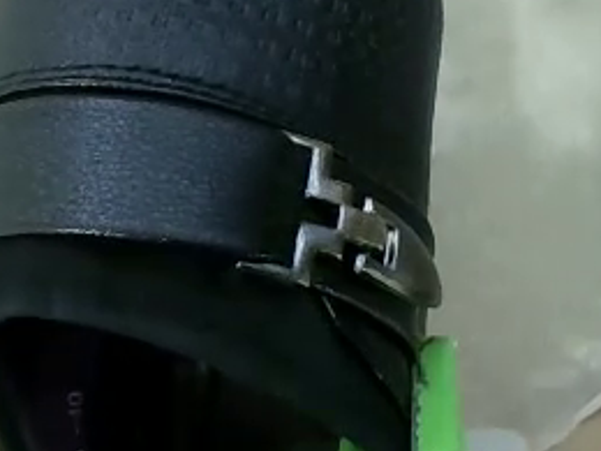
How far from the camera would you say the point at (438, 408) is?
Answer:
11.6 cm
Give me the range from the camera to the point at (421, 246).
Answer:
10.9 cm
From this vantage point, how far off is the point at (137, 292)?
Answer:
9.0 cm
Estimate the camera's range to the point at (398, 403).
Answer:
10.4 cm
